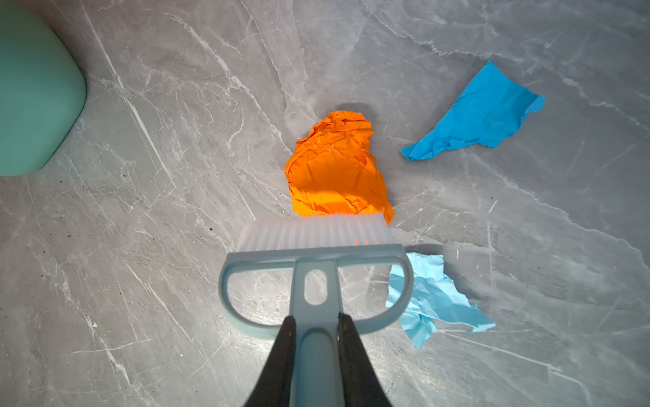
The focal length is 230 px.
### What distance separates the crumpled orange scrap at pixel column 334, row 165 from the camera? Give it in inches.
8 inches

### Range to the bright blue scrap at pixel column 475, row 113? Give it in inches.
8 inches

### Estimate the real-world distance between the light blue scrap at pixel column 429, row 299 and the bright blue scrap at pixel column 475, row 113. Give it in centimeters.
15 centimeters

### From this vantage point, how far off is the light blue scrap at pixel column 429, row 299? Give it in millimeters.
187 millimeters

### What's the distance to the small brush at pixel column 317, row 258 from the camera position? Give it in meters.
0.12 meters

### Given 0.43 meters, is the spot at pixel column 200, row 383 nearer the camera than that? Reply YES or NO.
YES

